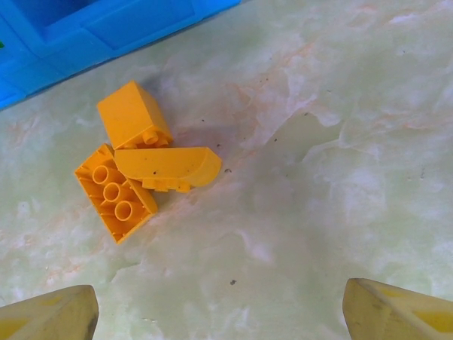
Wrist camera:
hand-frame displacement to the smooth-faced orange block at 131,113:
6 centimeters to the left, 3 centimeters up, 12 centimeters forward
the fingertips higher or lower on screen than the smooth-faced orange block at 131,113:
lower
